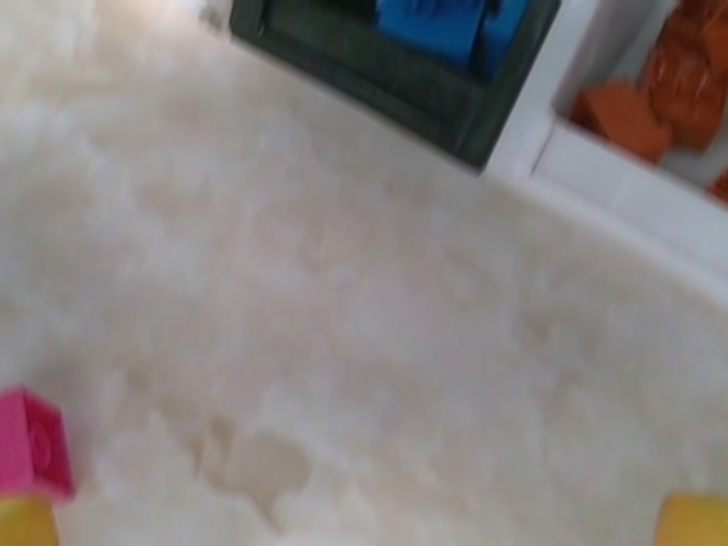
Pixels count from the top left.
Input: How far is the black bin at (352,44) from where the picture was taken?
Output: 27.6 centimeters from the camera.
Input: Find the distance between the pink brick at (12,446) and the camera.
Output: It's about 22.6 centimeters away.
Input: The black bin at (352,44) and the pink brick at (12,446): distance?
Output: Roughly 18.0 centimeters in a straight line.
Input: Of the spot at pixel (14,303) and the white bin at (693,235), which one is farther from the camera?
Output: That would be the spot at pixel (14,303).
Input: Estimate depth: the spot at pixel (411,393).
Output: It's 25.9 centimeters away.
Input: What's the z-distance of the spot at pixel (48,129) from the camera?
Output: The camera is 31.8 centimeters from the spot at pixel (48,129).
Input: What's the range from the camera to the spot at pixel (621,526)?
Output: I'd estimate 23.7 centimeters.
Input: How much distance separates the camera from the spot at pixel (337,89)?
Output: Maybe 28.6 centimeters.
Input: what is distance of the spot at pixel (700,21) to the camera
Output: I'd estimate 29.5 centimeters.
